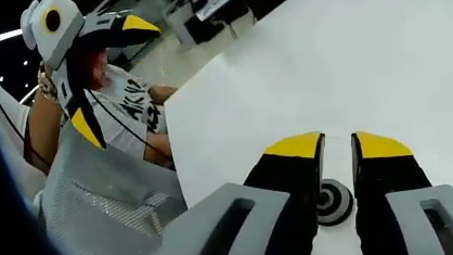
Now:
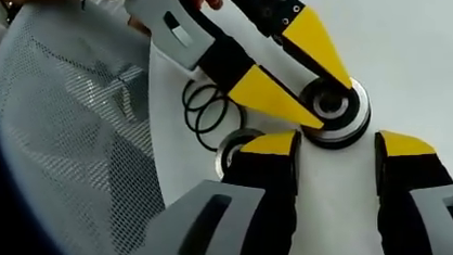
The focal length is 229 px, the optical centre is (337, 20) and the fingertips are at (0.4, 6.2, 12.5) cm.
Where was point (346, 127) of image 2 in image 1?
[335, 212]
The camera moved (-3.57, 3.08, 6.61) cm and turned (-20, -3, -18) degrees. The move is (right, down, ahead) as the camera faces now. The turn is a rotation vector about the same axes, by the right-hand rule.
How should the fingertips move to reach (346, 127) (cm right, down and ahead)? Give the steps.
Same point in image 1: (335, 212)
Lens distortion: too large to triangulate
Estimated depth ≈ 11.3 cm
Right of the camera ≈ 0.5 cm
Down from the camera ≈ 5.7 cm
Offset = (right, down, depth) - fingertips = (0.5, 5.7, 11.3) - (0.4, 6.2, 12.5) = (0.1, -0.5, -1.2) cm
If I closed now, would that point be between the fingertips? yes
